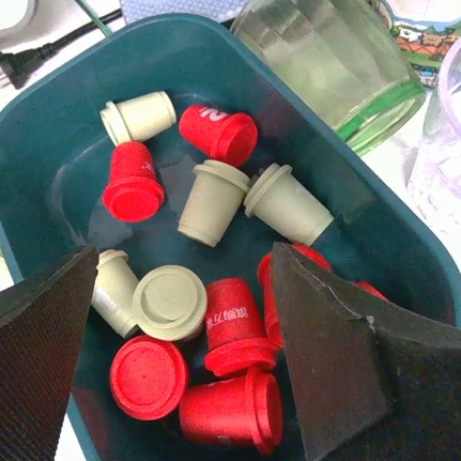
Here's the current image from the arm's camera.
Operator: Which direction, left or right, would a camera pan that heads away from the red pod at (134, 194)?
A: left
B: right
Robot: B
Operator: For someone standing in front of the camera and facing it, is the red pod to their left or right?
A: left
B: right
Robot: B
